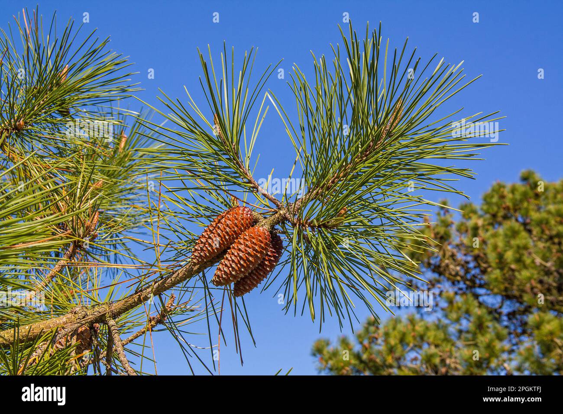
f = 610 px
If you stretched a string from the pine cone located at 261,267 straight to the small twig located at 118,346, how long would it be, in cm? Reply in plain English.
The direct distance between the pine cone located at 261,267 and the small twig located at 118,346 works out to 21.0 cm.
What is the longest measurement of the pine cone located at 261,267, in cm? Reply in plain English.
The longest visible dimension of the pine cone located at 261,267 is 8.8 cm.
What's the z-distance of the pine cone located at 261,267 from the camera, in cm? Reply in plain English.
Relative to the camera, the pine cone located at 261,267 sits at a depth of 77.3 cm.
